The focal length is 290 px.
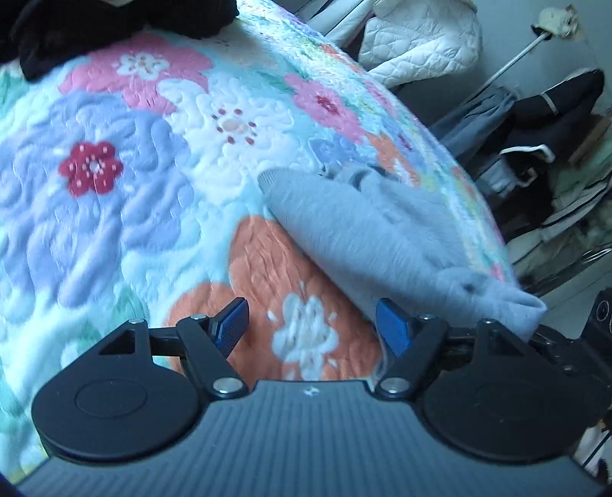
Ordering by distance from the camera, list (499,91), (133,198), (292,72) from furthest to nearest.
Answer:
(499,91), (292,72), (133,198)

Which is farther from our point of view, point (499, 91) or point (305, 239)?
point (499, 91)

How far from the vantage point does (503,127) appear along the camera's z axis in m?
1.104

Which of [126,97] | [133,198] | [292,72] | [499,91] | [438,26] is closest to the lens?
[133,198]

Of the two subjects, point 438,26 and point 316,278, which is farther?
point 438,26

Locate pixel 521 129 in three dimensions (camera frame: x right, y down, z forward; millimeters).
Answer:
(1027, -523, 1024)

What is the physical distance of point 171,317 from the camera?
0.138 meters

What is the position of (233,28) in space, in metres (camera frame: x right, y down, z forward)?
(-0.135, -0.374, 0.397)

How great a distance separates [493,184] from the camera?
137.2cm

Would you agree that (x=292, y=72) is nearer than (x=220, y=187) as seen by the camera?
No

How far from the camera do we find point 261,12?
1.829 ft

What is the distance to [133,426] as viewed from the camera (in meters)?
0.041

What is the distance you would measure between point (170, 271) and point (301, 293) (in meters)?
0.096

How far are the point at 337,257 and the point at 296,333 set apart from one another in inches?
2.33

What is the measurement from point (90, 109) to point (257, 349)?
21.8 cm

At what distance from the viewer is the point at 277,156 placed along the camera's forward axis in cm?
27.1

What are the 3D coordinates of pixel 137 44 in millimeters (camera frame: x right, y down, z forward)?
(-195, -218, 223)

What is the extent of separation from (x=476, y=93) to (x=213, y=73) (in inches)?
53.82

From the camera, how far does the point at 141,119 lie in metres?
0.188

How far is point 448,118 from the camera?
1.182 metres

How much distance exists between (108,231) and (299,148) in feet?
0.717

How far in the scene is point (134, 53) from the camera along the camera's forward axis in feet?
0.705

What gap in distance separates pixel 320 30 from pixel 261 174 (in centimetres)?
112.6
